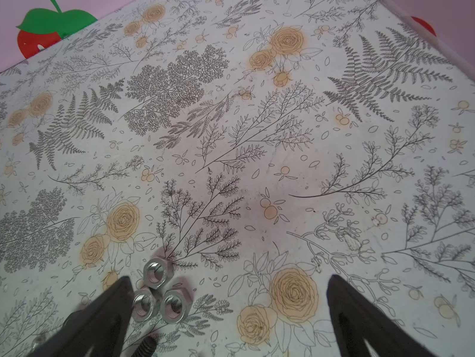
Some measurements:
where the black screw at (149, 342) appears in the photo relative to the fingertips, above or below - below
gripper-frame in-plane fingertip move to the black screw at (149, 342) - left 7.0 cm, down 10.7 cm
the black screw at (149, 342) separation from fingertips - 13.1 cm
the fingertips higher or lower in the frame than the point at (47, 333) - higher
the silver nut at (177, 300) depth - 18.1 cm
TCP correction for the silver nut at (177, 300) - left 4.9 cm, down 8.8 cm
